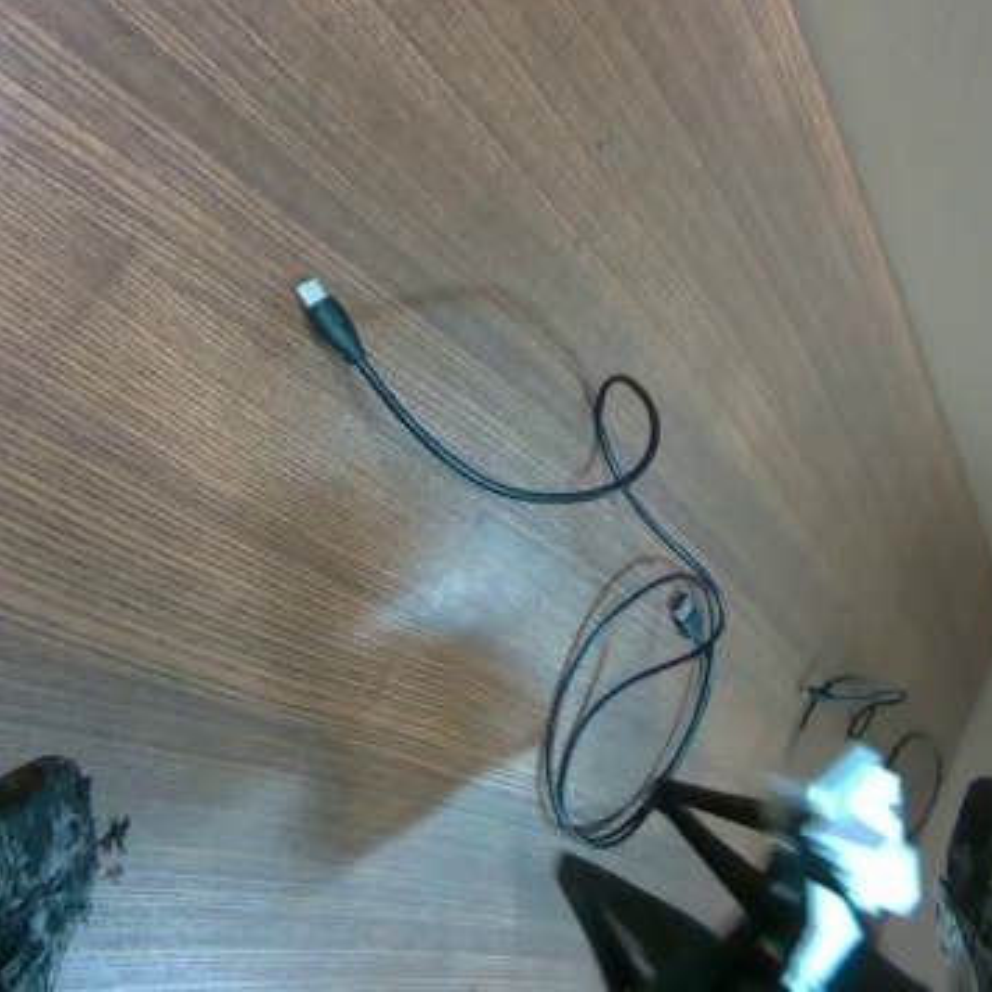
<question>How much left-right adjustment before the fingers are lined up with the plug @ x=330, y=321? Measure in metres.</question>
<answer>About 0.063m left, I think.</answer>
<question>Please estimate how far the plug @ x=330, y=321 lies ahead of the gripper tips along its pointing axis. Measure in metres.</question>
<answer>Estimated 0.203m.</answer>
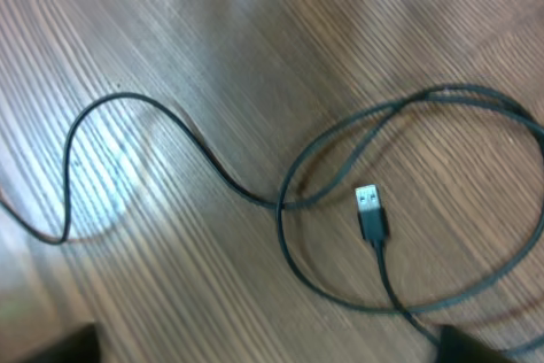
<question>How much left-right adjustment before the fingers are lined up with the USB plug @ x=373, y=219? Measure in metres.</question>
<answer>About 0.055m right, I think.</answer>
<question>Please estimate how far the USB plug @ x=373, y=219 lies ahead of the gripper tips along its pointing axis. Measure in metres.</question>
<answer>Estimated 0.115m.</answer>
